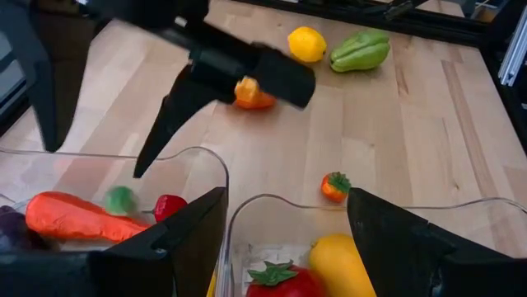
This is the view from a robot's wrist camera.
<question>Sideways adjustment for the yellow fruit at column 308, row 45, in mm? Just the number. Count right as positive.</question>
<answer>56</answer>
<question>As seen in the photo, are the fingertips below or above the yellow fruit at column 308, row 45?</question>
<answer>below</answer>
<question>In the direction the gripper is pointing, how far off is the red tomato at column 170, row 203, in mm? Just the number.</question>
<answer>141</answer>
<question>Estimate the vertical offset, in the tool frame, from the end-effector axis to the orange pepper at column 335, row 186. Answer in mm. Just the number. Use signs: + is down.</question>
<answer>88</answer>
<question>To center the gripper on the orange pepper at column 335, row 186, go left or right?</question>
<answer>right</answer>
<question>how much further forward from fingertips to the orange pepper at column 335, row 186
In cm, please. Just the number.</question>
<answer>18.1</answer>
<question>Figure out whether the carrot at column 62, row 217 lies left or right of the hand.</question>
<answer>left</answer>
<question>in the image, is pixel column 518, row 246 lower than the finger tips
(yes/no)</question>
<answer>yes</answer>
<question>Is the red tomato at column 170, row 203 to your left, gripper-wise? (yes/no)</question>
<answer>yes</answer>
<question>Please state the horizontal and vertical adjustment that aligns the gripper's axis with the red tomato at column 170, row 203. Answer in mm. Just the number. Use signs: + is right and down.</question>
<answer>[-108, 87]</answer>
